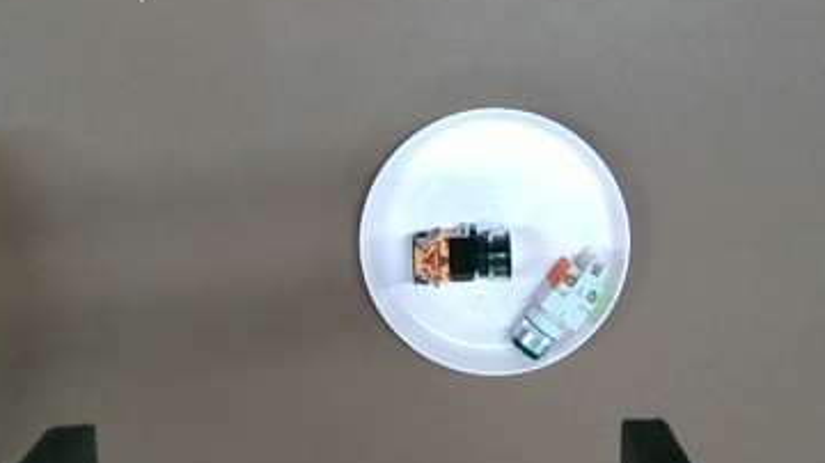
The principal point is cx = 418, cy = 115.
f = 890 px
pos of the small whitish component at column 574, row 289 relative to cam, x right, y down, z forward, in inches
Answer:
(4.1, 4.6, 23.3)
